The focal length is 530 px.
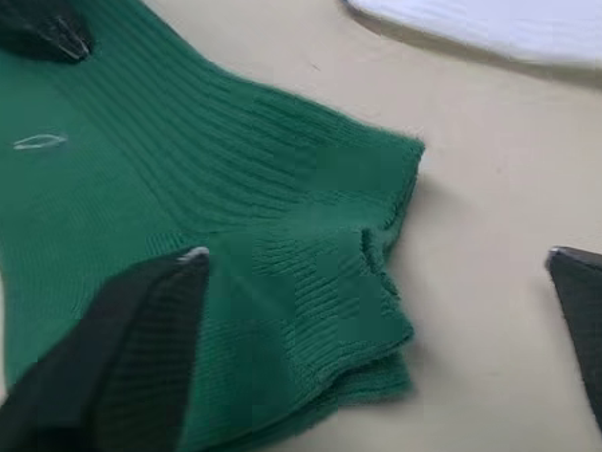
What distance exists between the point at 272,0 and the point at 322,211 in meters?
0.110

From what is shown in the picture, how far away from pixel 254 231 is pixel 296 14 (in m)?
0.102

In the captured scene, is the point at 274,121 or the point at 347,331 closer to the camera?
the point at 347,331

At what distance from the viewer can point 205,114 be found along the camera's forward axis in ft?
0.510

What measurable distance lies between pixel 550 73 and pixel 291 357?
11.7cm

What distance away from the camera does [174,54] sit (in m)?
0.176

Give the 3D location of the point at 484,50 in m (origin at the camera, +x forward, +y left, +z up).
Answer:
(0.164, -0.059, 0.057)

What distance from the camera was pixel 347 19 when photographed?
184 millimetres

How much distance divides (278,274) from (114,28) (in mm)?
123

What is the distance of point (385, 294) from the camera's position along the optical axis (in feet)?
0.357

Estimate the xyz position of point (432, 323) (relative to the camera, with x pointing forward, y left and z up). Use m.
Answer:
(0.115, -0.029, -0.022)

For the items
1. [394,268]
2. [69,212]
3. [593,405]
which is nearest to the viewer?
[593,405]

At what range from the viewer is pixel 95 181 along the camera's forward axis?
153mm

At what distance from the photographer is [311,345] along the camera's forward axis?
0.107m

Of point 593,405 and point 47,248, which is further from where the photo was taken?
point 47,248

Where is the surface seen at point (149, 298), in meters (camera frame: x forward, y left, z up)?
(0.074, 0.021, -0.010)

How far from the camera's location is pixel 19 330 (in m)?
0.127

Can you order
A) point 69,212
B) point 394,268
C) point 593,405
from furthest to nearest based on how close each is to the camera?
point 69,212 > point 394,268 > point 593,405

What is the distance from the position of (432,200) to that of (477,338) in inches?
1.51

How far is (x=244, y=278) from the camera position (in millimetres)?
119

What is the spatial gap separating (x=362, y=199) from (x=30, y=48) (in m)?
0.135

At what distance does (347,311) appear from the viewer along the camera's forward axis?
109mm
